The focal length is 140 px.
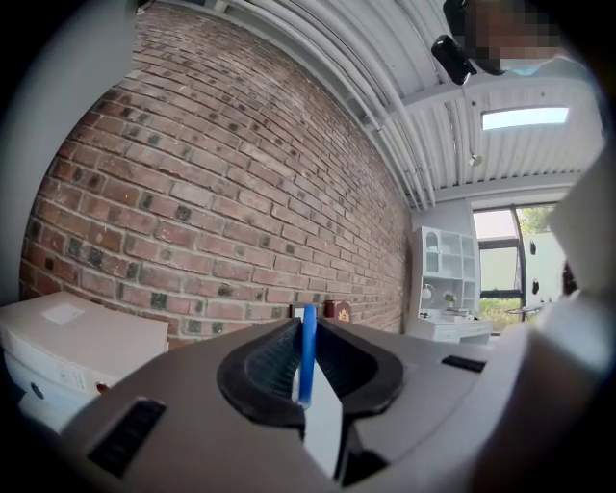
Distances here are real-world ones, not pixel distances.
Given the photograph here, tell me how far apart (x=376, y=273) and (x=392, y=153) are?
55.88 inches

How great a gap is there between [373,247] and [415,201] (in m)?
1.915

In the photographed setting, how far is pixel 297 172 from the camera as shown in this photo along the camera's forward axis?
601 millimetres

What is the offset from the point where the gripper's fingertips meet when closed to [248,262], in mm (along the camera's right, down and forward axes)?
(-196, -3, 333)

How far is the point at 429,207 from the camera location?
7.324ft

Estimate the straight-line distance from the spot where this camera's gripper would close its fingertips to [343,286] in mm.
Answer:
712

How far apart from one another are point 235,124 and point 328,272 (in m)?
0.742

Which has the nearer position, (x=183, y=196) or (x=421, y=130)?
(x=183, y=196)

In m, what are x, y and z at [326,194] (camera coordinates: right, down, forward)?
(0.098, -0.268, 0.724)

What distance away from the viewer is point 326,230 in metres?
0.706

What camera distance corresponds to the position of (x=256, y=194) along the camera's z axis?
0.470 metres

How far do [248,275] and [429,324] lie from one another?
1870mm

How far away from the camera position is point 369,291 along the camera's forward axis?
0.999 metres

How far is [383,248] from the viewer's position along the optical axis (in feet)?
4.060

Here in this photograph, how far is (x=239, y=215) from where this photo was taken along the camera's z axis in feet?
1.404

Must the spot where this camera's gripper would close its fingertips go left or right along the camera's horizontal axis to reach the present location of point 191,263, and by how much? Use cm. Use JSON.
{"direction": "left", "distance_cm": 32.2}

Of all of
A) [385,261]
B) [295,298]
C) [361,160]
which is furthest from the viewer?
[385,261]

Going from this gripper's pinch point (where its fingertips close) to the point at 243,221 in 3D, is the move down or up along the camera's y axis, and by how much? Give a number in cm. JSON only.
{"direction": "up", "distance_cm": 13.2}

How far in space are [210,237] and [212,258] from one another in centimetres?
6.1

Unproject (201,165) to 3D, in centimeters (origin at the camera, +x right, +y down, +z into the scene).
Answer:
(-31.9, -24.6, 34.7)

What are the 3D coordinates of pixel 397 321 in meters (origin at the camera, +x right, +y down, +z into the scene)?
(1.177, 0.975, 1.604)

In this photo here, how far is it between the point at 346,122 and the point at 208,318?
1.556 meters

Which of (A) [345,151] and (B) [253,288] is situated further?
(A) [345,151]

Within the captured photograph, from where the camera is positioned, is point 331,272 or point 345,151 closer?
point 331,272

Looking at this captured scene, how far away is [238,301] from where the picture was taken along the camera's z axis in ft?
1.343

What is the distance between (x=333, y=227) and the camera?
0.743m

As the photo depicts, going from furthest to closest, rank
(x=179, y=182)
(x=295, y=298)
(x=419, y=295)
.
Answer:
1. (x=419, y=295)
2. (x=295, y=298)
3. (x=179, y=182)
